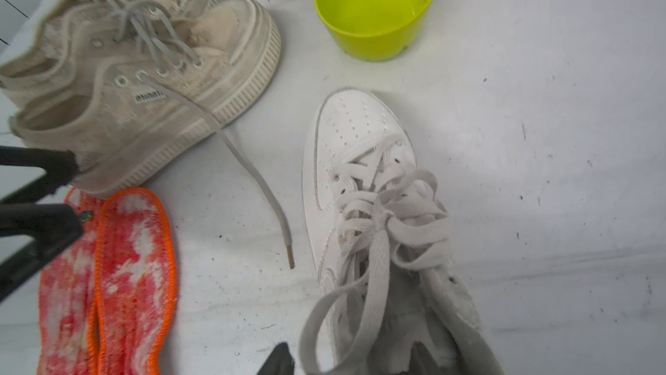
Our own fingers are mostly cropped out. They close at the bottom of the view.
### How far do I shift left or right to line up with the orange-edged red insole at [136, 273]? Tell me briefly.
Should be 193 mm left.

### How far does the orange-edged red insole at [136, 273] lie from the point of view of this shot? Tell me briefly.
Its depth is about 256 mm.

